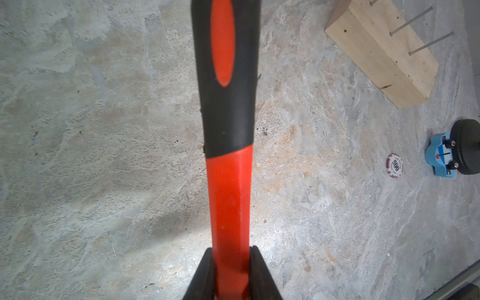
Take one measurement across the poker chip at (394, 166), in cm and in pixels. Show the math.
True span ~ 4.0 cm
Edge pixels: (394, 153), (394, 177)
Span in the image = 177 - 153 = 24 px
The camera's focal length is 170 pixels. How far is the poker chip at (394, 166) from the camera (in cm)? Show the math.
Distance = focal length * true span / span in the image = 170 * 4.0 / 24 = 28.3 cm
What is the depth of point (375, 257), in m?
0.272
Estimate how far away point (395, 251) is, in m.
0.287
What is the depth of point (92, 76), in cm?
16.5
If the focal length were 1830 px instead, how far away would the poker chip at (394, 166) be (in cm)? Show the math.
Distance = focal length * true span / span in the image = 1830 * 4.0 / 24 = 305.0 cm
